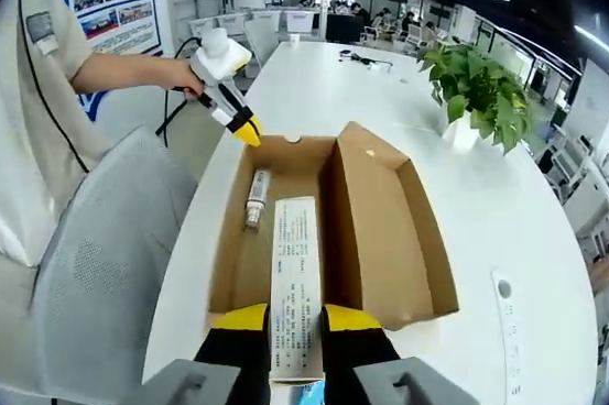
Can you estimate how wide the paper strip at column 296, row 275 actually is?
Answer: 27 mm
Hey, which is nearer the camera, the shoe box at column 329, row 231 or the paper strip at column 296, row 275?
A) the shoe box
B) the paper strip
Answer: B)
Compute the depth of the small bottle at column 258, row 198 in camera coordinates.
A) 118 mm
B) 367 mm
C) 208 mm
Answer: B)
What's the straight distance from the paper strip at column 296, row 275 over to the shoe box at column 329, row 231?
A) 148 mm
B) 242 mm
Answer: B)
